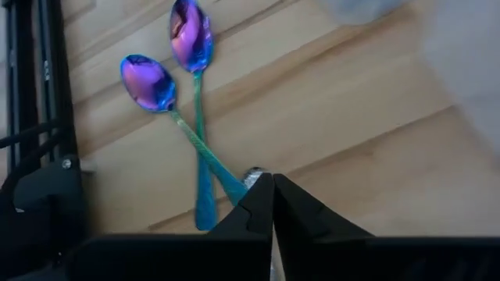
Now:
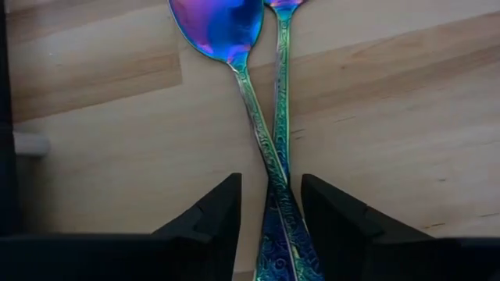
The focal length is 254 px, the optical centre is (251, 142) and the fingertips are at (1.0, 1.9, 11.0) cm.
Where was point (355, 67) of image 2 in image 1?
[234, 92]
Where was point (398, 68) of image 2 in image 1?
[253, 87]
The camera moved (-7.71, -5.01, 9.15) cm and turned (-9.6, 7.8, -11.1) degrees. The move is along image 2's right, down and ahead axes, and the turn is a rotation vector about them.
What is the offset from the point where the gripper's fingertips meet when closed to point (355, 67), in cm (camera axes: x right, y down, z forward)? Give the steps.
Match in image 1: (234, 92)
Lens distortion: small
With the camera's turn undone = (234, 92) rotated by (9.6, -7.8, 11.1) degrees = (212, 39)
Parallax in x = 212 − 355 = -143 px
Pixels from centre = 212 − 251 = -39 px
Depth = (focal length × move right − pixels from centre × move ahead) ÷ parallax = (254 × (-7.71) − (-39) × 9.15) ÷ (-143) = (-1958.34 − (-356.85)) ÷ (-143) = -1601.49 ÷ (-143) = 11.2 cm
Right of the camera = (x − centre x) × depth ÷ focal length = (355 − 251) × 11.2 ÷ 254 = 4.6 cm
Down from the camera = (y − centre y) × depth ÷ focal length = (67 − 142) × 11.2 ÷ 254 = -3.3 cm
From the fingertips = (right, down, depth) − fingertips = (4.6, -3.3, 11.2) − (1.0, 1.9, 11.0) = (3.6, -5.2, 0.2) cm
If I closed now, would that point be between the fingertips? no
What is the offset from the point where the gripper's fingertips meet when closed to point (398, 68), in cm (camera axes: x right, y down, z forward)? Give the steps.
Match in image 1: (253, 87)
Lens distortion: small
With the camera's turn undone = (253, 87) rotated by (9.6, -7.8, 11.1) degrees = (233, 38)
Parallax in x = 233 − 398 = -165 px
Pixels from centre = 233 − 251 = -18 px
Depth = (focal length × move right − pixels from centre × move ahead) ÷ parallax = (254 × (-7.71) − (-18) × 9.15) ÷ (-165) = (-1958.34 − (-164.7)) ÷ (-165) = -1793.64 ÷ (-165) = 10.9 cm
Right of the camera = (x − centre x) × depth ÷ focal length = (398 − 251) × 10.9 ÷ 254 = 6.3 cm
Down from the camera = (y − centre y) × depth ÷ focal length = (68 − 142) × 10.9 ÷ 254 = -3.2 cm
From the fingertips = (right, down, depth) − fingertips = (6.3, -3.2, 10.9) − (1.0, 1.9, 11.0) = (5.3, -5.1, -0.1) cm
If I closed now, would that point be between the fingertips? no
